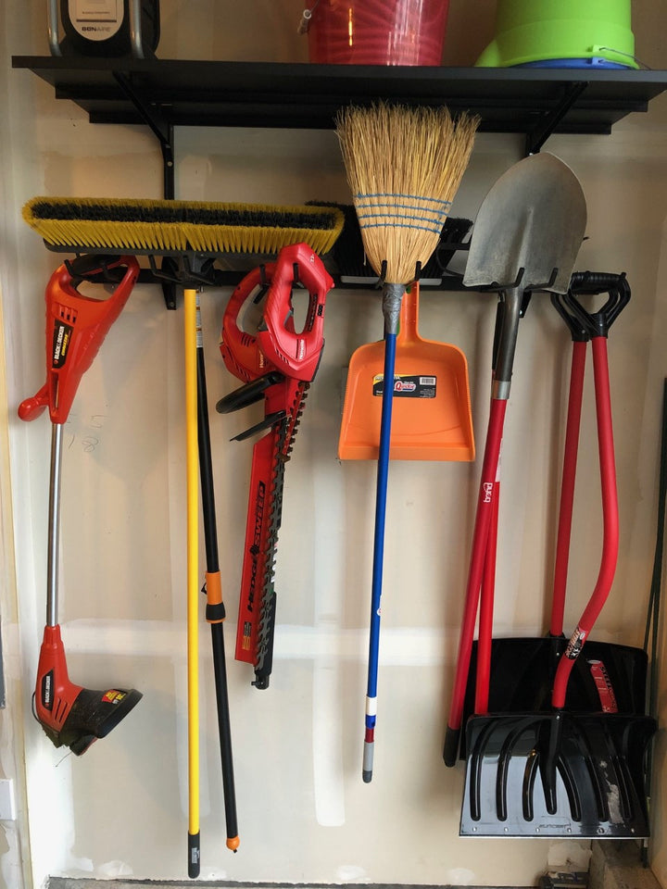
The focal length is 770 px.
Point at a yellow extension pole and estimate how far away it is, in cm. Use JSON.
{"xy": [193, 598], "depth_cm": 158.8}
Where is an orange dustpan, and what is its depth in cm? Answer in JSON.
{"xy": [414, 398], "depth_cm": 161.0}
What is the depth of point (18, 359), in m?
1.690
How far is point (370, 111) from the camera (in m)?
1.448
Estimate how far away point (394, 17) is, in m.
1.353
